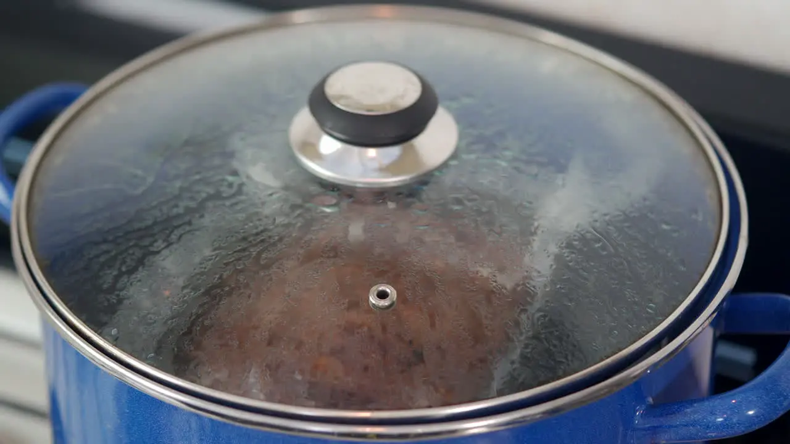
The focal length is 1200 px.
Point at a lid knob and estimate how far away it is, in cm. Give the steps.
Position in the image: (372, 126)
Endpoints: (290, 128), (457, 126)
Apparent size = sqrt((457 - 290)**2 + (128 - 126)**2) = 167 px
Physical size ~ 6.5 cm
Depth = focal length * physical size / apparent size = 1200 * 6.5 / 167 = 46.7 cm
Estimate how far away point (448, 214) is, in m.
0.458
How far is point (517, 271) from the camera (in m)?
0.440
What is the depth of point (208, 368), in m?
0.414
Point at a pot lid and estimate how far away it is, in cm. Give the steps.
Position in the image: (373, 211)
Endpoints: (22, 216), (719, 206)
Apparent size = sqrt((719 - 22)**2 + (216 - 206)**2) = 697 px
Physical size ~ 26.7 cm
Depth = focal length * physical size / apparent size = 1200 * 26.7 / 697 = 46.0 cm
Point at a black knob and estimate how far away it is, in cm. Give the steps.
Position in the image: (373, 104)
Endpoints: (308, 104), (437, 104)
Apparent size = 437 - 308 = 129 px
Physical size ~ 5.0 cm
Depth = focal length * physical size / apparent size = 1200 * 5.0 / 129 = 46.5 cm
